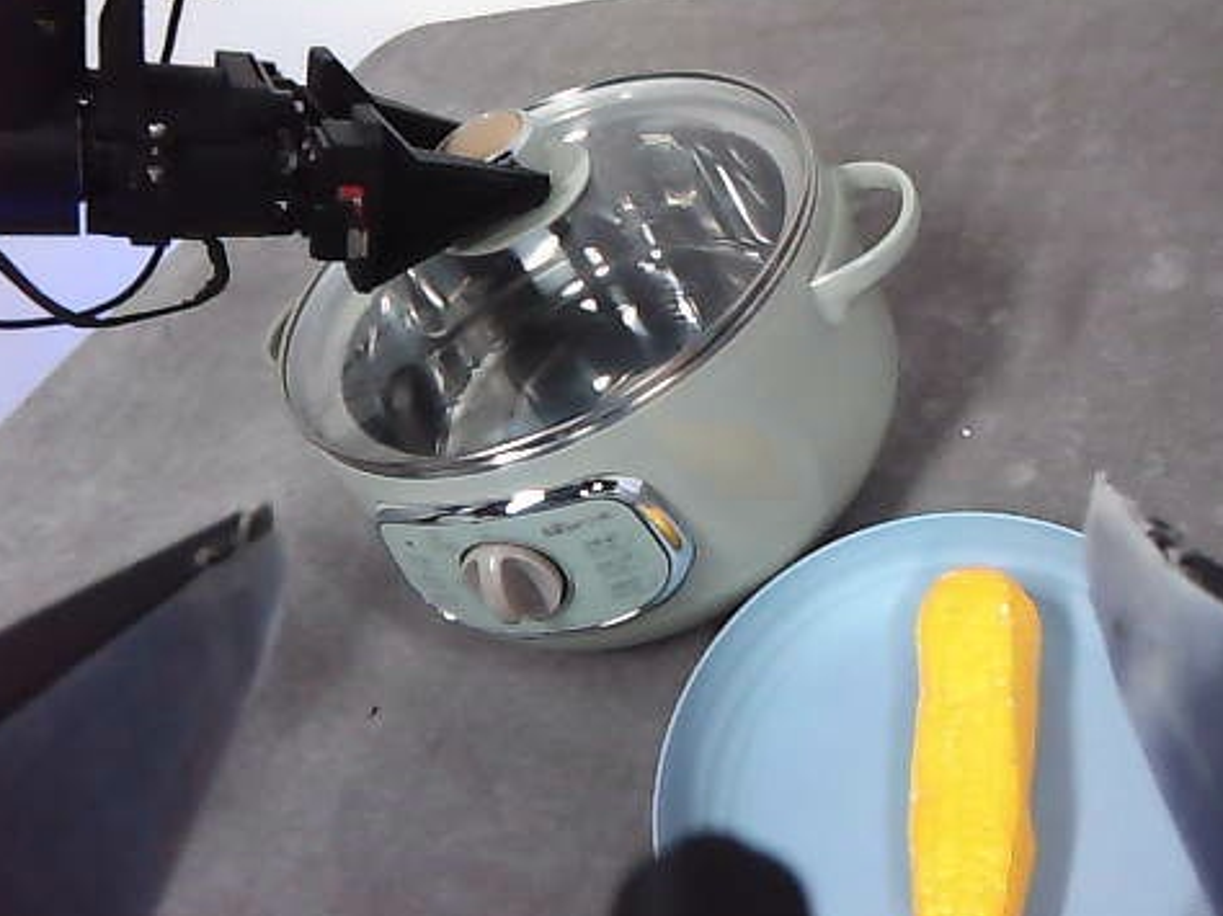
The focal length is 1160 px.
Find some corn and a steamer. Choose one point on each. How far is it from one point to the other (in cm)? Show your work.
Corn: at (976, 741), depth ≈ 36.4 cm
Steamer: at (700, 396), depth ≈ 40.3 cm
Difference across the image ≈ 13.6 cm
Depth difference = 40.3 - 36.4 = 3.9 cm
Distance = sqrt(difference across the image^2 + depth difference^2) = sqrt(13.6^2 + 3.9^2) = 14.1 cm
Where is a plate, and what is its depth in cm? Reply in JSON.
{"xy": [777, 783], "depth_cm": 41.5}
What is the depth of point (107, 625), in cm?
9.6
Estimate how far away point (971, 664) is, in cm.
38.3
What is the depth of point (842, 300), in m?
0.43
